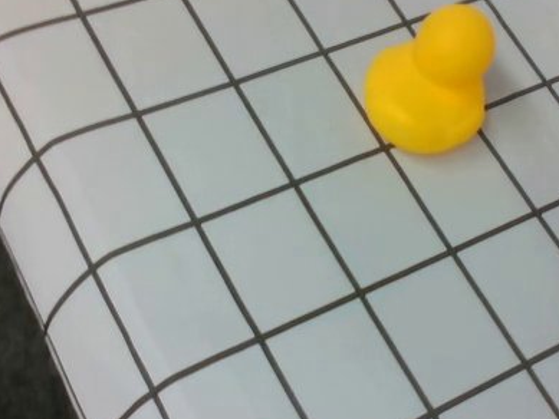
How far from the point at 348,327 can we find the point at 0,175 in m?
0.162

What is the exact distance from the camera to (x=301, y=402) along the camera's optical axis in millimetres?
340

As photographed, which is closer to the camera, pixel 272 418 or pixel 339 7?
pixel 272 418

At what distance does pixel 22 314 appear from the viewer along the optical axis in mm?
1188

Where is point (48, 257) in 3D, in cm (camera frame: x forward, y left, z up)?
(36.0, 9.5, -2.0)

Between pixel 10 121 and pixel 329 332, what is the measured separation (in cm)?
16.5

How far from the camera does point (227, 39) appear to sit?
0.418 meters

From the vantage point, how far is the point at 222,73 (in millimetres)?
409

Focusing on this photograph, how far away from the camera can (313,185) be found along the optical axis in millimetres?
388

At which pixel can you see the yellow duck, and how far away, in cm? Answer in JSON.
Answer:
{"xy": [431, 82], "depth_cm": 38.4}

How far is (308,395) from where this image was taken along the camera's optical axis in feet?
1.120

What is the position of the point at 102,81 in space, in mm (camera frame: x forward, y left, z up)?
(395, 78, 57)

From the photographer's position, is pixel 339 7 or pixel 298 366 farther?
pixel 339 7

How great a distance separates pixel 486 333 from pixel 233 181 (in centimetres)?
12.8

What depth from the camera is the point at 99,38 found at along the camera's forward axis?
406 millimetres

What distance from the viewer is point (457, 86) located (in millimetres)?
382

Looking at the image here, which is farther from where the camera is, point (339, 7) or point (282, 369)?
point (339, 7)

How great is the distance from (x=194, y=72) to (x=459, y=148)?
5.07 inches
